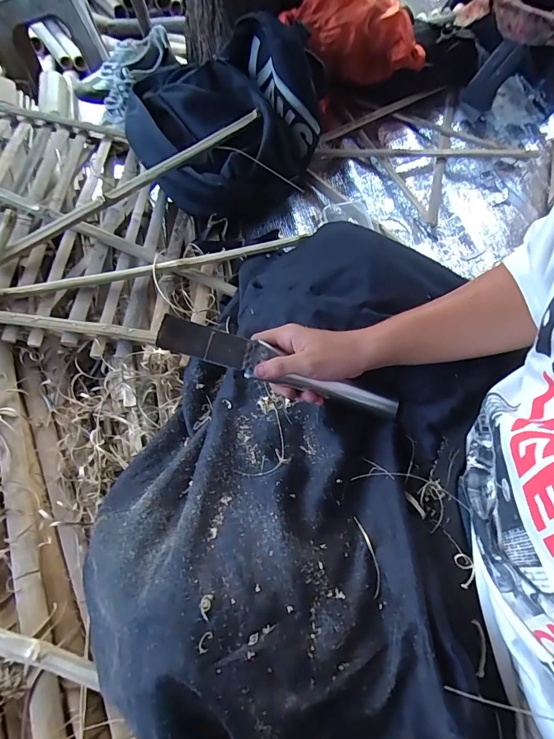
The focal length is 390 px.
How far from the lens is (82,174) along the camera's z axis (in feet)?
2.589

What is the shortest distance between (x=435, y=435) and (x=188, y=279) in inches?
17.99

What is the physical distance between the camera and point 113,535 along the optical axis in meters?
0.390

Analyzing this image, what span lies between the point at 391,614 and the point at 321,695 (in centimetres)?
7.9

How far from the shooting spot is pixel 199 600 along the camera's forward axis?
308mm

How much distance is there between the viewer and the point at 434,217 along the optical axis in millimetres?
773

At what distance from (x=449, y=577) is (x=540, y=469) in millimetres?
154

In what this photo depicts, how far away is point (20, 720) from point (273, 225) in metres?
0.782

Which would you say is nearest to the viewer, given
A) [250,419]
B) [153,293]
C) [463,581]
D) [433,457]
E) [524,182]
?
[463,581]

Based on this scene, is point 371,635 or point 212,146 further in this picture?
point 212,146

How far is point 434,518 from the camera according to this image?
371 millimetres

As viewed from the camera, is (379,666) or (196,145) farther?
(196,145)

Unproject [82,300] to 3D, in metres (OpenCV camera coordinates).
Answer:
(-0.301, -0.106, 0.602)

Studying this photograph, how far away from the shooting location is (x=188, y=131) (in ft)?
2.567

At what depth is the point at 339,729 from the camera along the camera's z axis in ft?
0.997

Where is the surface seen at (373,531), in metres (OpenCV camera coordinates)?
(0.090, 0.151, 0.364)

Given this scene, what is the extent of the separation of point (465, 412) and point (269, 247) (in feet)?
1.396

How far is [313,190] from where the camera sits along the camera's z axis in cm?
79.5

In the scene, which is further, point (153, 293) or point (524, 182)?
point (524, 182)

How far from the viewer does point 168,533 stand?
0.389 meters

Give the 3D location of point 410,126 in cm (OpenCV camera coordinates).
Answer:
(31.2, -56.6, 90.8)

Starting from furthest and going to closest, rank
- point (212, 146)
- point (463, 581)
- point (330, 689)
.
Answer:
1. point (212, 146)
2. point (463, 581)
3. point (330, 689)

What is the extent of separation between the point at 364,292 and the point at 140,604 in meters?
0.380
